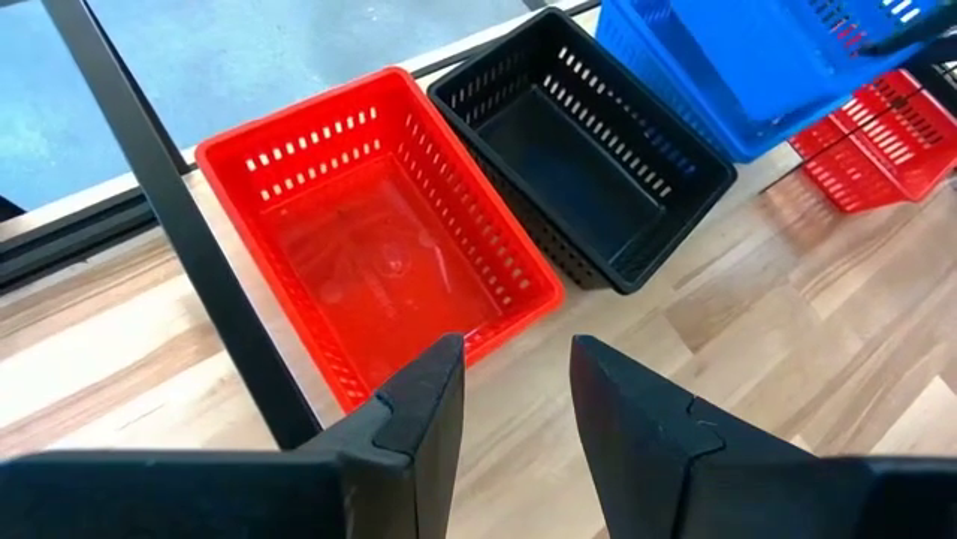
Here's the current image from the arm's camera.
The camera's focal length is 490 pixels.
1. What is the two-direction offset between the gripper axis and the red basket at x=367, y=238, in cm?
left 7.9; down 2.3
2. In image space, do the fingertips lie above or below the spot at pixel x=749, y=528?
above
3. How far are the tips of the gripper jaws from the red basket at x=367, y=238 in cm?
20.0
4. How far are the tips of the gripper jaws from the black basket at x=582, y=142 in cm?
26.8
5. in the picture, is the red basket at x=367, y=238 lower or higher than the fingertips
higher
